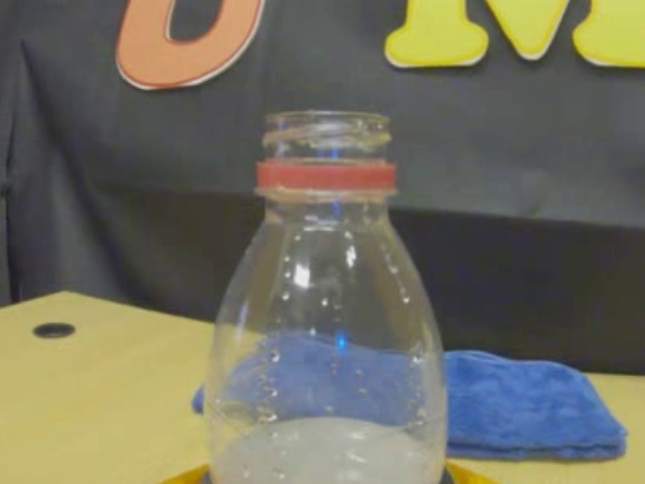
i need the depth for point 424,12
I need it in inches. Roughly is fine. 22 in
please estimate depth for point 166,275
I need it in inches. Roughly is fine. 30 in
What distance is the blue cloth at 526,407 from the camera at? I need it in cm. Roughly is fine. 37 cm
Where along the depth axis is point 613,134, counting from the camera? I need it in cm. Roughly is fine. 47 cm
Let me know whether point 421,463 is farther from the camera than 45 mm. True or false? True
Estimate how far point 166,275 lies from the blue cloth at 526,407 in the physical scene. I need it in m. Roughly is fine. 0.56 m
